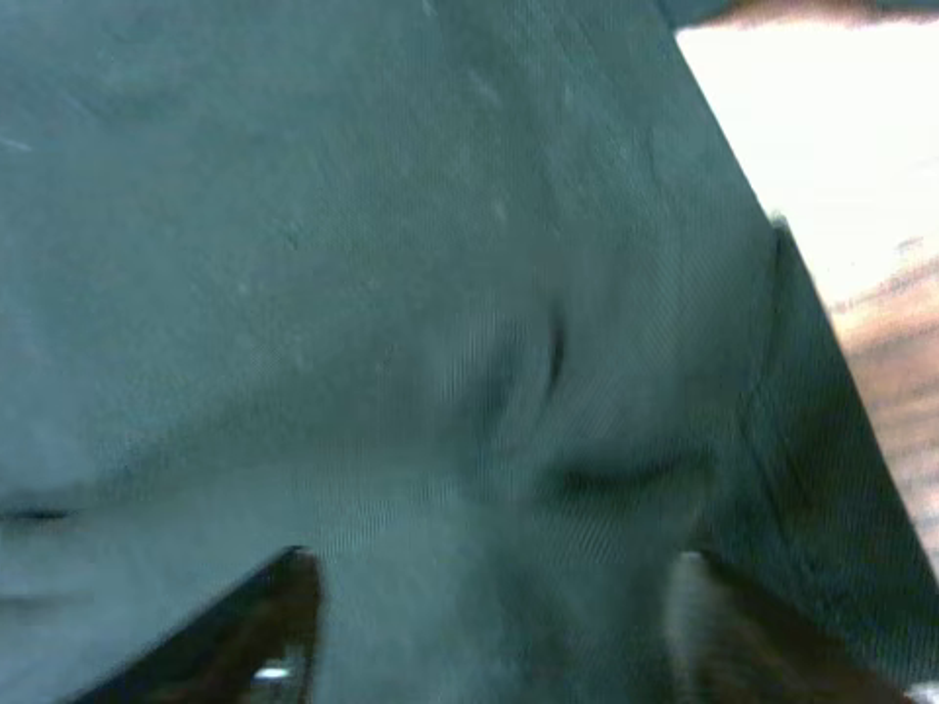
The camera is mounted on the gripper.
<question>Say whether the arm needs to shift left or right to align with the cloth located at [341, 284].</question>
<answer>Pretty sure it's left.</answer>
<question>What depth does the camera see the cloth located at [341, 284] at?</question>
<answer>156 mm, roughly.</answer>
